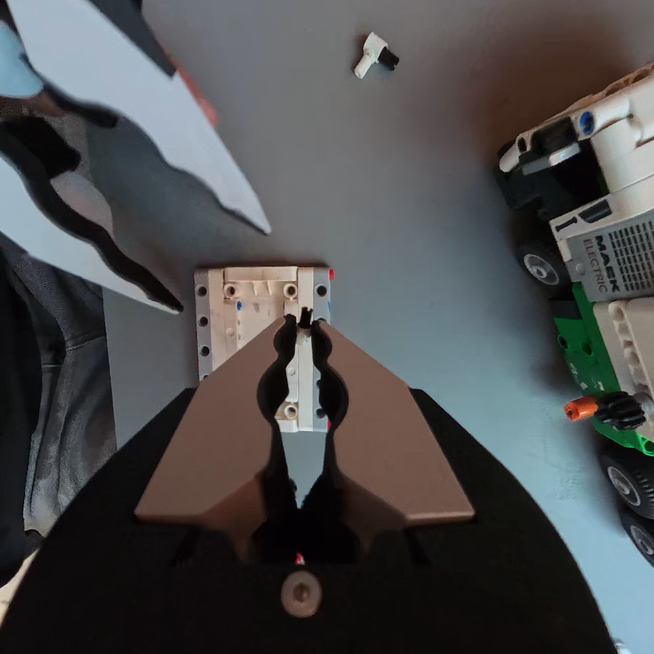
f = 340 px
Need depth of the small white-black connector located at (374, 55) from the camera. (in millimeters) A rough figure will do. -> Approximately 166 mm.
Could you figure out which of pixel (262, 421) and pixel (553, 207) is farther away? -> Pixel (553, 207).
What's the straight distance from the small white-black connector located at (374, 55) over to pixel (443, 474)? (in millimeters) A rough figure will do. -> Approximately 178 mm.
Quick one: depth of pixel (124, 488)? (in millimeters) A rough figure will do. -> Approximately 64 mm.
